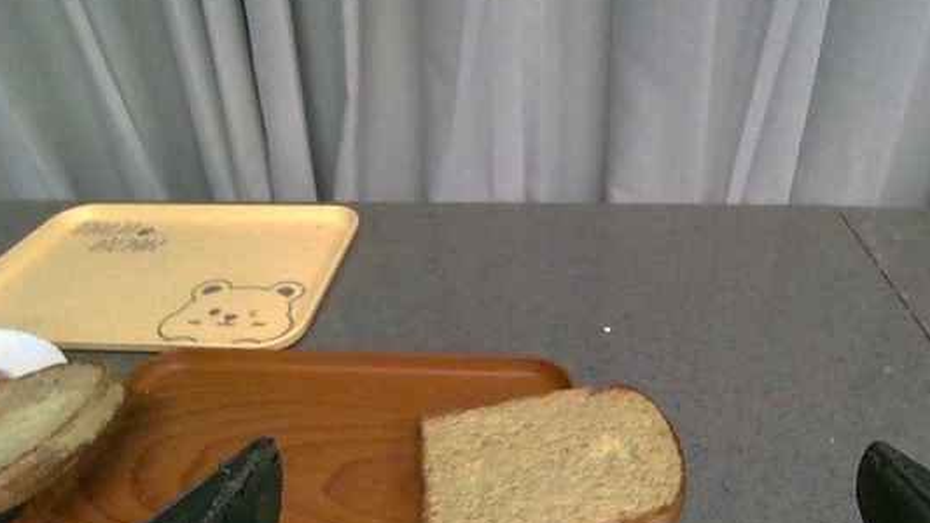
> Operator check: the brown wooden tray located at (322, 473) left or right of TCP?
Left.
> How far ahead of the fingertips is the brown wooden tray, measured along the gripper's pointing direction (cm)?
23.6 cm.
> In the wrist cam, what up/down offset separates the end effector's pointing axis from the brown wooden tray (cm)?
22.9 cm down.
